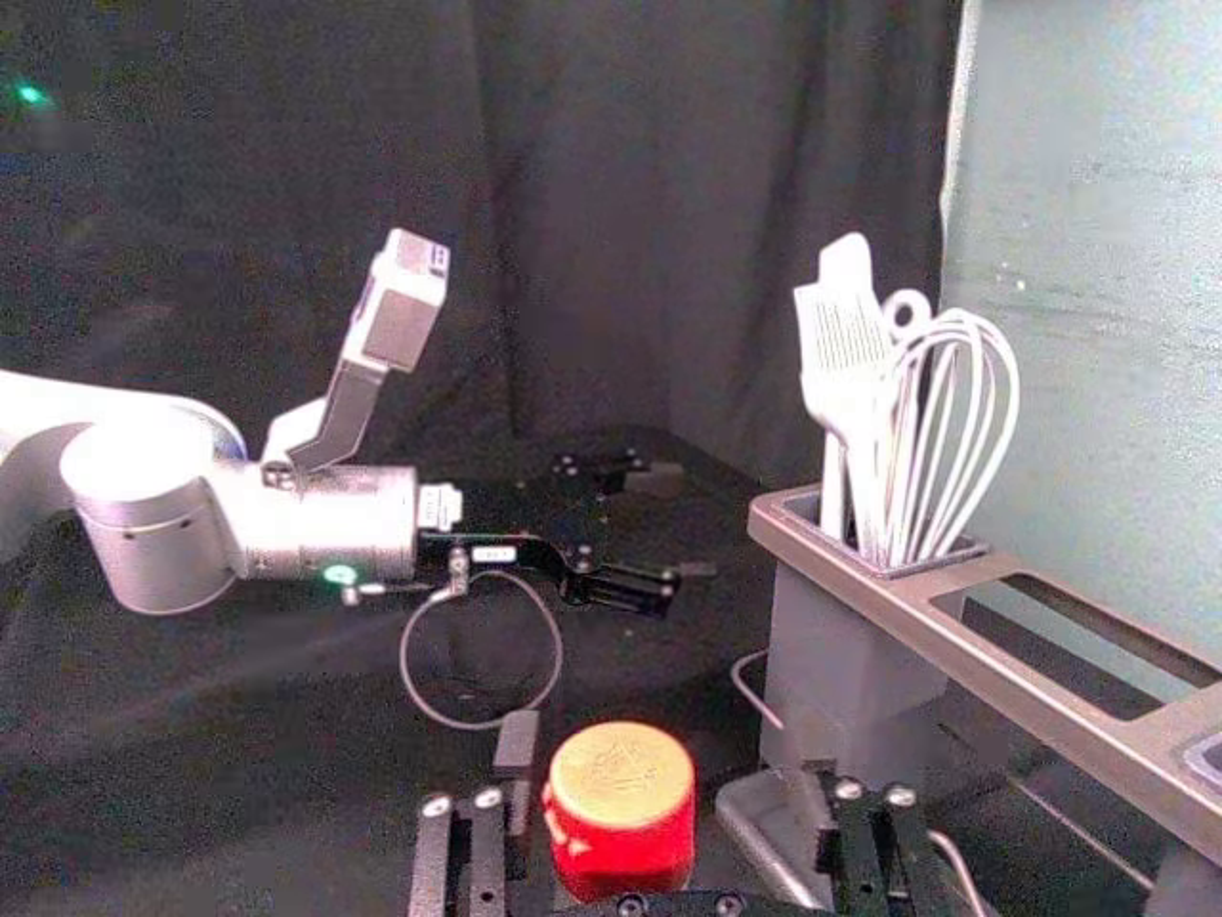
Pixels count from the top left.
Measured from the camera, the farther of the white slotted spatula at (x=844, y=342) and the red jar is the white slotted spatula.
